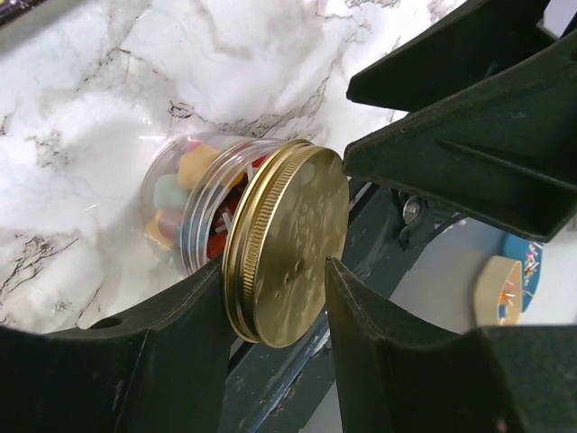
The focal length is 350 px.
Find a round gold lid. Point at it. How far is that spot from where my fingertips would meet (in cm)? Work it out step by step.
Where the fingertips would meet: at (275, 265), depth ≈ 14.9 cm
Round gold lid: at (291, 216), depth ≈ 13.1 cm
Ahead = object depth - fingertip depth = 13.1 - 14.9 = -1.8 cm
Right of the fingertips ≈ 0.7 cm
Down from the fingertips ≈ -2.0 cm
Distance = √(ahead² + right² + down²) = √((-1.8)² + 0.7² + (-2.0)²) = 2.8 cm
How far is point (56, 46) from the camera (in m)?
0.139
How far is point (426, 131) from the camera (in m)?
0.124
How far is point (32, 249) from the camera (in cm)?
14.9
